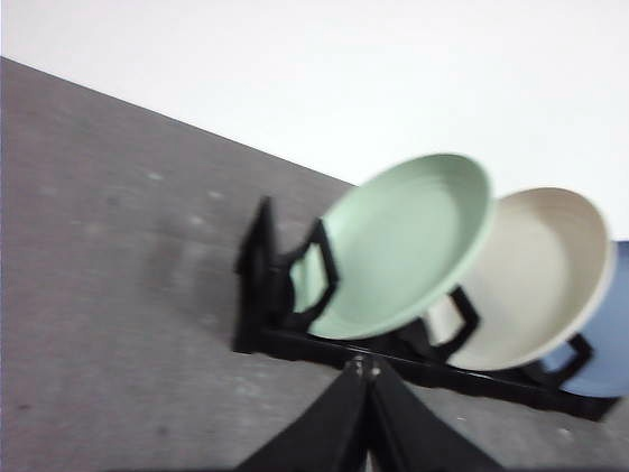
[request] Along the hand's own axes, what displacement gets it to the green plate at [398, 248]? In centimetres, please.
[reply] 2.6 centimetres right, then 6.7 centimetres down, then 31.7 centimetres forward
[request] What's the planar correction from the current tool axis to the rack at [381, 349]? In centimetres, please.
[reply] 1.2 centimetres right, then 14.8 centimetres down
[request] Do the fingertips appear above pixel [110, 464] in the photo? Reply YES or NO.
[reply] YES
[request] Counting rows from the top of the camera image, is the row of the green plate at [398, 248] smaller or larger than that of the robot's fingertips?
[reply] smaller
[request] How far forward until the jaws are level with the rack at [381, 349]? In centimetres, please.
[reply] approximately 28.3 centimetres
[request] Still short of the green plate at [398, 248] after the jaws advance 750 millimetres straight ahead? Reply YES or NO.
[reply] NO
